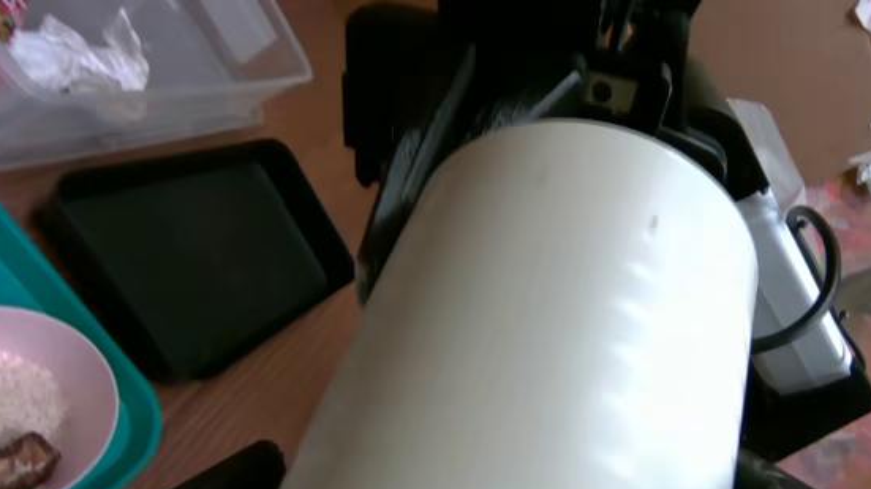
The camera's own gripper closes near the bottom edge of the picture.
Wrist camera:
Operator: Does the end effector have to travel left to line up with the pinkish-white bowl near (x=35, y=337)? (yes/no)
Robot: yes
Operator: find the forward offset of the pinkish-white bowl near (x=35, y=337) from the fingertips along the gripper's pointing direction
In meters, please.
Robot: 0.21
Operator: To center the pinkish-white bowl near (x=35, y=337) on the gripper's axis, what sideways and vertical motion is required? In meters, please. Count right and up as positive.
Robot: [-0.31, -0.11]
